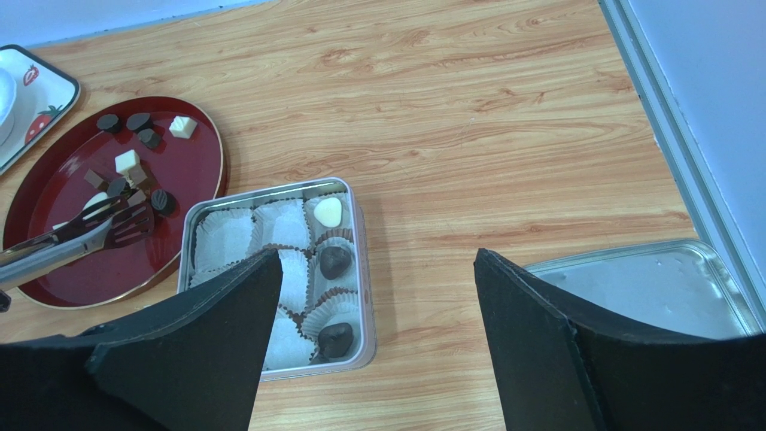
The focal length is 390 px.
Suppose you stand behind the camera facing the same way. Which shoulder, right or left, is the red plate located at (118, 271) farther from? Return JSON.
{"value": "right"}
On a round trip from its current spot to the white heart and back, does the gripper's outbound leg head left in the camera view? Return JSON.
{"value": "yes"}
